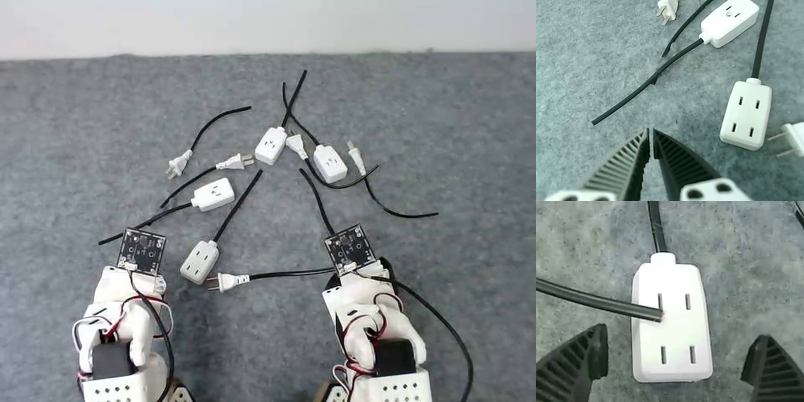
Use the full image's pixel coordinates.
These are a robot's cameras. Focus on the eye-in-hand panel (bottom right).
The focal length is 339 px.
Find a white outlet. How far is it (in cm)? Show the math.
Pixel: (672, 327)
Edge pixels: (668, 253), (673, 381)
Span in the image = sqrt((673 - 668)^2 + (381 - 253)^2) = 128 px
Real span ≈ 5.6 cm
Distance from the camera = focal length * real span / span in the image = 339 * 5.6 / 128 = 14.8 cm
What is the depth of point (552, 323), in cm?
14.9
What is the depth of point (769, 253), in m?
0.178
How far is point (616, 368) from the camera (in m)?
0.150
